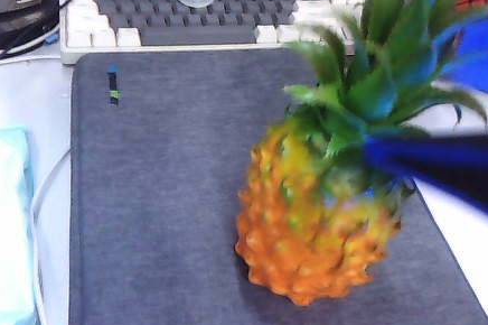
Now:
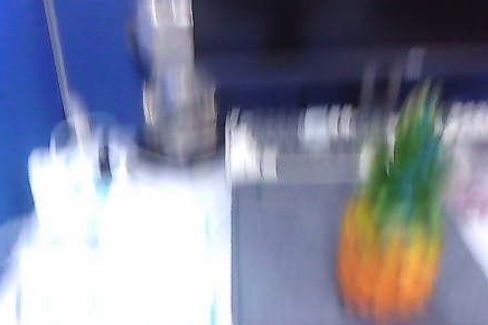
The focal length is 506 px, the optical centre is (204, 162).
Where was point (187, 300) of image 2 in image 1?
out of view
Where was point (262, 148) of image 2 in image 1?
[118, 12]
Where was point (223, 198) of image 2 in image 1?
[59, 98]
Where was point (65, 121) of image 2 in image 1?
out of view
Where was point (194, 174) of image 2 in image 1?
[12, 53]
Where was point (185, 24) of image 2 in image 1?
out of view
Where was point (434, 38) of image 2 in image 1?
out of view
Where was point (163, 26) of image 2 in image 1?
out of view
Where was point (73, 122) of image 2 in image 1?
out of view
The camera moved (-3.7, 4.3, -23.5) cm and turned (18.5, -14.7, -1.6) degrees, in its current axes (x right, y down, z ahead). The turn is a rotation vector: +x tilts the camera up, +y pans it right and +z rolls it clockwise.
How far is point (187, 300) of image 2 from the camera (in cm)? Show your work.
Same point in image 1: out of view, so can't triangulate
Estimated depth ≈ 47.5 cm
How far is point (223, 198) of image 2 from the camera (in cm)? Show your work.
Same point in image 1: (59, 98)
Lens distortion: small
Without the rotation = (59, 98) rotated by (-18.5, 14.7, 1.6) degrees = (192, 261)
Parallax in y = 261 - 198 = 63 px
Pixels from centre = 261 - 162 = 99 px
Depth = (focal length · move down - pixels from centre · move ahead) / parallax = (506 · 4.3 - 99 · (-23.5)) / 63 = (2175.8 - (-2326.5)) / 63 = 4502.3 / 63 = 71.5 cm
